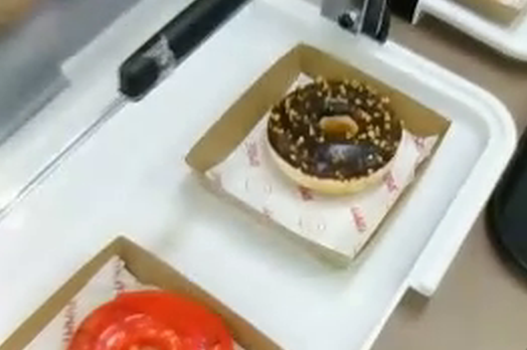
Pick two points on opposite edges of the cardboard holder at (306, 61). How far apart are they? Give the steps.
Actual size ≈ 13.5 cm
Edge pixels: (237, 99), (405, 202)
Size in the image = √((405 − 237)² + (202 − 99)²) = 197 px
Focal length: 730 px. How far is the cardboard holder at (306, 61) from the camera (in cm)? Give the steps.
Distance = focal length × actual size / size in the image = 730 × 13.5 / 197 = 50.0 cm
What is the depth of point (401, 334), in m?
0.443
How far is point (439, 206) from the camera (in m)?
0.496
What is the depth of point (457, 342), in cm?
44.2
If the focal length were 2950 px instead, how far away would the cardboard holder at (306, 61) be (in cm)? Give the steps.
Distance = focal length × actual size / size in the image = 2950 × 13.5 / 197 = 202.2 cm
